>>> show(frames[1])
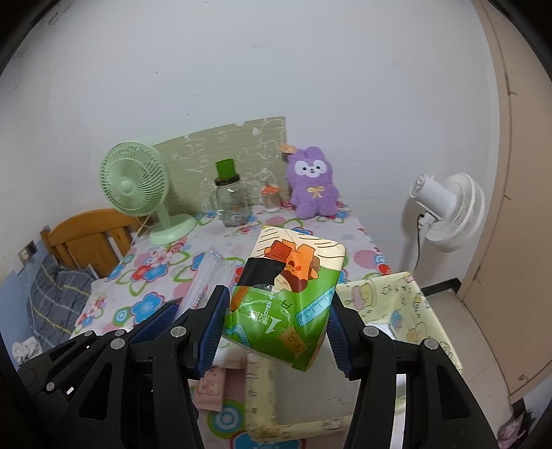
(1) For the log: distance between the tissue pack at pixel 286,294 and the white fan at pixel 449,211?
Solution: About 71.4 centimeters.
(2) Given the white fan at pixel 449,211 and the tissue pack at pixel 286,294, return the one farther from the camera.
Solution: The white fan.
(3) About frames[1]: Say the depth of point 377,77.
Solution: About 49.2 centimeters.
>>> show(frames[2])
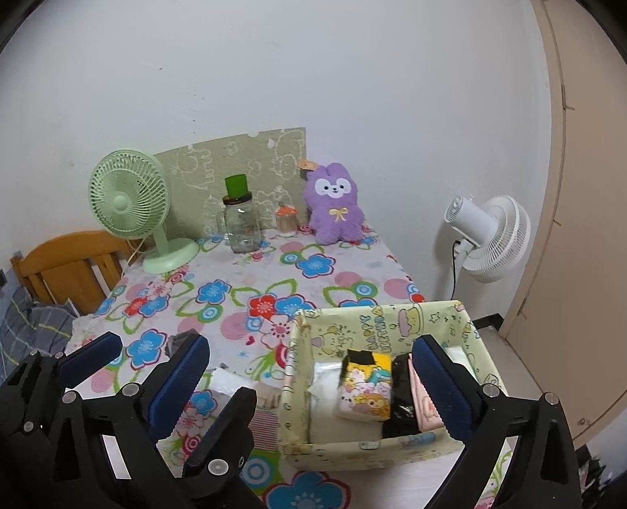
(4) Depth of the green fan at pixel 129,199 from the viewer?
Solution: About 41.7 centimeters.
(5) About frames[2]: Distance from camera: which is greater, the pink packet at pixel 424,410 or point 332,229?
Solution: Point 332,229.
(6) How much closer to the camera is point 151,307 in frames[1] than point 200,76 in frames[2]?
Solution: 13.2 centimeters.
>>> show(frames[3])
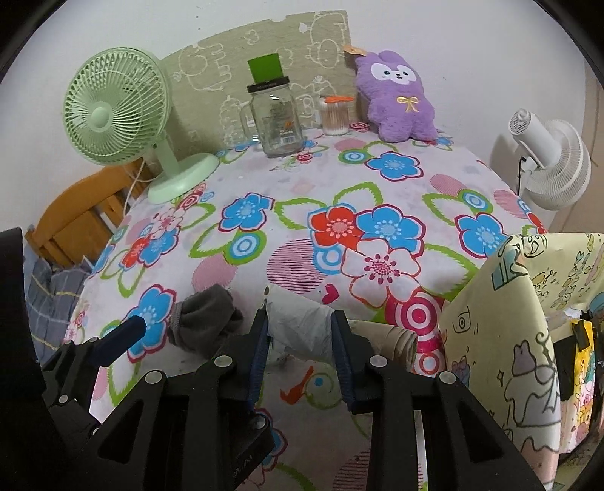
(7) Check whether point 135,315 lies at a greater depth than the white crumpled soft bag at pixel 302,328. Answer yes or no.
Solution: Yes.
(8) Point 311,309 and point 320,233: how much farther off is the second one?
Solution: About 11.5 centimeters.
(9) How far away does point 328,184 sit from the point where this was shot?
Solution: About 29.6 centimeters.
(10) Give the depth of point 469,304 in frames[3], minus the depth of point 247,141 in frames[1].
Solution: -53.0 centimeters.
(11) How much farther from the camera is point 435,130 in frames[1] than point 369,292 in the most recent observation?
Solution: 38.2 centimeters.
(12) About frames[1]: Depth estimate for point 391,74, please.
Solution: About 47.7 centimeters.
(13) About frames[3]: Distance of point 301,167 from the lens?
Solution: About 34.3 centimeters.
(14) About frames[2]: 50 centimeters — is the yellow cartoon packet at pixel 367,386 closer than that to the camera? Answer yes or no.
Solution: Yes.
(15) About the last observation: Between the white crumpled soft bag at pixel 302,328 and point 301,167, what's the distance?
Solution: About 28.9 centimeters.
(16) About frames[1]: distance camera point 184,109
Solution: About 55.4 centimeters.
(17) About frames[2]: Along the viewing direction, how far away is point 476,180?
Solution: About 74.3 centimeters.
